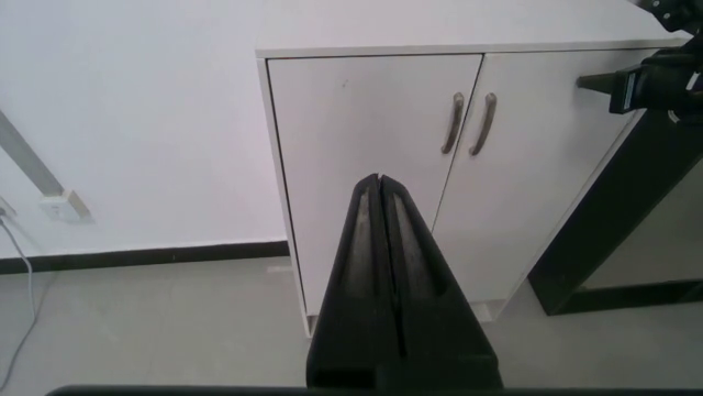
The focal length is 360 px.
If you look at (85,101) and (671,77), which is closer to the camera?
(671,77)

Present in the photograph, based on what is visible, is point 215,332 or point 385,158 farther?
point 215,332

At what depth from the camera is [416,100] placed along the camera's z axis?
42.5cm

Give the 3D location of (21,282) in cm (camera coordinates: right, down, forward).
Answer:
(-91.6, 22.9, 100.6)

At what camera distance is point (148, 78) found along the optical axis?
66.6 centimetres

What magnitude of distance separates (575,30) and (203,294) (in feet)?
3.240

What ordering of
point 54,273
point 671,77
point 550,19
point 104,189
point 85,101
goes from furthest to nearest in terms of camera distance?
point 54,273, point 104,189, point 85,101, point 550,19, point 671,77

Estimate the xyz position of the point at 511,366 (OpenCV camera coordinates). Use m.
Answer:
(0.403, 0.416, 0.899)

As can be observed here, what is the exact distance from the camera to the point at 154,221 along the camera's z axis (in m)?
0.931

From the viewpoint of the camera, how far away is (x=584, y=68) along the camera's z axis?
16.91 inches

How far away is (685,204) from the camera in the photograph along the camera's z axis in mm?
662

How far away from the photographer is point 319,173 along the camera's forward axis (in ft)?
1.588

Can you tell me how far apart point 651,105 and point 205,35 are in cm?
63.5

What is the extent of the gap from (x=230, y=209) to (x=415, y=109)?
0.639 meters

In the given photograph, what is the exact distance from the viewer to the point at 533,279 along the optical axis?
1015 millimetres

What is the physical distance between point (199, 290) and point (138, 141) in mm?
446

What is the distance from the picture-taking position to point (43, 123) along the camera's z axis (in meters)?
0.710

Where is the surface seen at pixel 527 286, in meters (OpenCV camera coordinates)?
(0.510, 0.248, 1.036)

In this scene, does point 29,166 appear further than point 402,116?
Yes

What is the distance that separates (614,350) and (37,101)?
142.2 centimetres

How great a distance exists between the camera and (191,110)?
0.715 m

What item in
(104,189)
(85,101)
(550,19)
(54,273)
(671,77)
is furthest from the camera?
(54,273)

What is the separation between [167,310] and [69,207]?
345mm
